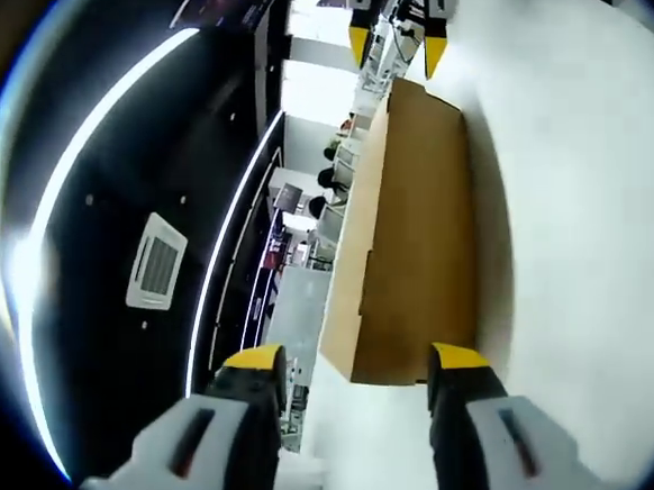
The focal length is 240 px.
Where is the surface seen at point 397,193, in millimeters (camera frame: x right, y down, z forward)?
(50, -37, 163)

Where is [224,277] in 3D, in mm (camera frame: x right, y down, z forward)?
(-2208, 674, 4704)

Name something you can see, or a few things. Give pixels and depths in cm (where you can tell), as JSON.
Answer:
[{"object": "plain brown cardboard shoe box", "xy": [409, 230], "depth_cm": 15.6}, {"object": "smooth white table", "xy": [583, 219]}]

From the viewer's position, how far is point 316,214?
261.2cm

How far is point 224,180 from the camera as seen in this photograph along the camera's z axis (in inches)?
143.50

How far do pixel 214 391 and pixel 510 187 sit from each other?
0.217 m

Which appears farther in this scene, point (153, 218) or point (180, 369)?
point (180, 369)

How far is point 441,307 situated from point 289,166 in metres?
6.600

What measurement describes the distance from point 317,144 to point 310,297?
16.984 feet

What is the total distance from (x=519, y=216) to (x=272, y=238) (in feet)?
11.650

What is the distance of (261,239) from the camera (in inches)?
223.85

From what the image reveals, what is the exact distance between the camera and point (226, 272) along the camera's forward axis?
4.782m

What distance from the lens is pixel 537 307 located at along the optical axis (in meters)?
0.093

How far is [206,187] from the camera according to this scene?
3.134 meters

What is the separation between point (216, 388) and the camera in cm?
7.0

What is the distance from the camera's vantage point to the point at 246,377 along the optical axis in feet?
0.266

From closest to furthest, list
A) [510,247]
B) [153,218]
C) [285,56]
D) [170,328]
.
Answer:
[510,247], [153,218], [170,328], [285,56]

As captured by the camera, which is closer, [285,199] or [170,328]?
[170,328]
